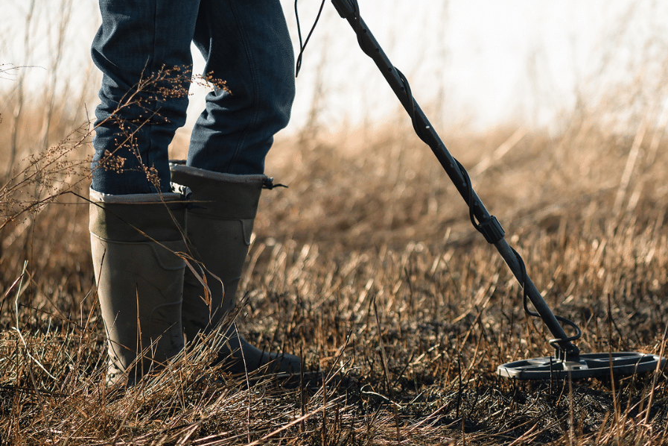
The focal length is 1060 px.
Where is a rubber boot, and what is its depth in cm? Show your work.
Position in the image: (223, 263)
Endpoints: (209, 171), (239, 374)
Span in pixels = √((239 − 209)² + (374 − 171)²) = 205 px
True span ≈ 37.6 cm
Distance = focal length × true span ÷ span in pixels = 1060 × 37.6 ÷ 205 = 194.4 cm
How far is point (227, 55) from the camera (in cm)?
192.2
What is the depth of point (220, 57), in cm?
192.9
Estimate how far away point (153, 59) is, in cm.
175.9
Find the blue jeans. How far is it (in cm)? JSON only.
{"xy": [173, 13], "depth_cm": 176.6}
